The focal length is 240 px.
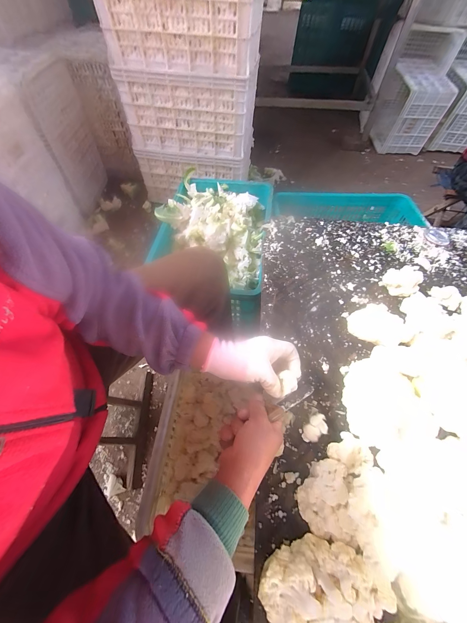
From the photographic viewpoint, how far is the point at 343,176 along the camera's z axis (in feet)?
5.235

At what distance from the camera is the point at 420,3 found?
4.605 feet

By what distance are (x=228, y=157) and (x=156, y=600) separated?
1261 mm

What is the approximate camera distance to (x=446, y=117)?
166.0 cm

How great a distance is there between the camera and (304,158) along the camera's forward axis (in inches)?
67.51

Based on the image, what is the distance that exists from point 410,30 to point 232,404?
8.128 ft

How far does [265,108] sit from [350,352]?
190.4cm

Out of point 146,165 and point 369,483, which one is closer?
point 369,483

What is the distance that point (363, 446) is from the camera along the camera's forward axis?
35.8 cm

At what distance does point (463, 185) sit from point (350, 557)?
1265 millimetres

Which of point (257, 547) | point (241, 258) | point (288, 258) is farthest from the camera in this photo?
point (241, 258)

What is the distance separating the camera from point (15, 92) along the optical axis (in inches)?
32.43

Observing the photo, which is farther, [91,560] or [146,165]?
[146,165]

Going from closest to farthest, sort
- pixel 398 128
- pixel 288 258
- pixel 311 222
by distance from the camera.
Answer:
pixel 288 258
pixel 311 222
pixel 398 128

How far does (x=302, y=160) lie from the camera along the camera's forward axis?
1.717 meters

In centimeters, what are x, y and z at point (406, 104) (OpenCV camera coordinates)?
(106.0, -126.2, 146.4)

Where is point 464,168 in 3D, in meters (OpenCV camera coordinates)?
(0.899, -0.554, 0.932)

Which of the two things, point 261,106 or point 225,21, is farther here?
point 261,106

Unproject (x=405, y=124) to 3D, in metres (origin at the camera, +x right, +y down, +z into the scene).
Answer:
(1.149, -1.246, 1.598)

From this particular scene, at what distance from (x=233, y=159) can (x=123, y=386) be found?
102.6cm

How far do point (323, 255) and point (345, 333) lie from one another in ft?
0.737

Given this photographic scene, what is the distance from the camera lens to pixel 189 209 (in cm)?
83.2

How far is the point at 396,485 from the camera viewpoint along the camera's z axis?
31.4 cm
